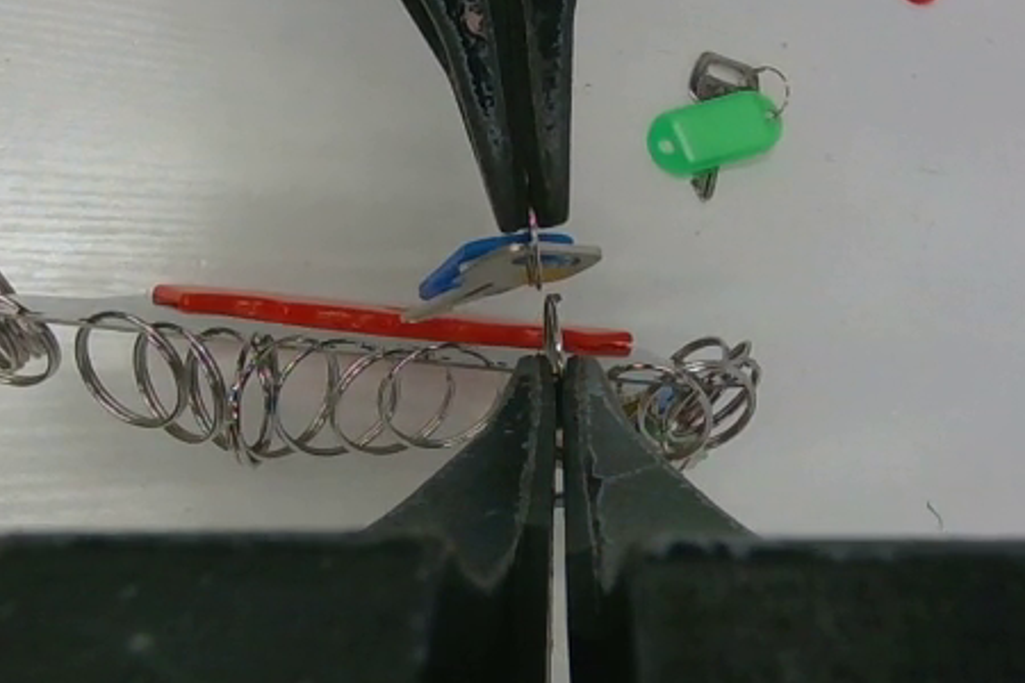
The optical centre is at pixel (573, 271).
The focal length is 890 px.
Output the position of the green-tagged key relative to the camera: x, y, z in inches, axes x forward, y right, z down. 11.1, 1.8, -1.7
